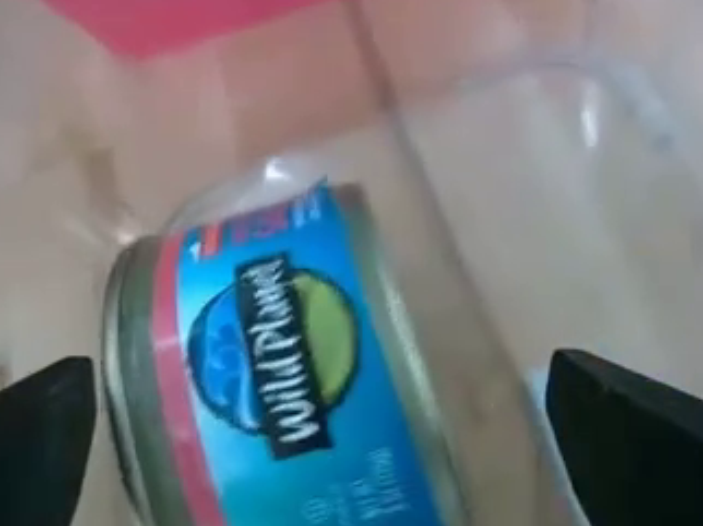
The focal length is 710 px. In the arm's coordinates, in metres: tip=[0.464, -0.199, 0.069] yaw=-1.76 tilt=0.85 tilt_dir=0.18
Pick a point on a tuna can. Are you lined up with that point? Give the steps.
Tuna can: at (287, 459)
Going straight down, the gripper lands at: (339, 391)
Error right in the image ≈ -0.007 m
Error up in the image ≈ -0.011 m
Image right, in the arm's axes = (cos(yaw), sin(yaw)) = (cos(-1.76), sin(-1.76)) = (-0.188, -0.982)
Image up, in the arm's axes = (-sin(yaw), cos(yaw)) = (0.982, -0.188)
Move = error right × image right + error up × image up = -0.007 × (-0.188, -0.982) + (-0.011) × (0.982, -0.188) = (-0.009, 0.009) m
Target = tip + move = (0.464, -0.199) + (-0.009, 0.009) = (0.455, -0.190) m
Length of the move = √((-0.009)² + 0.009²) = 0.013 m
Lined up (within 0.02 m)? 0.013 < 0.02, so yes
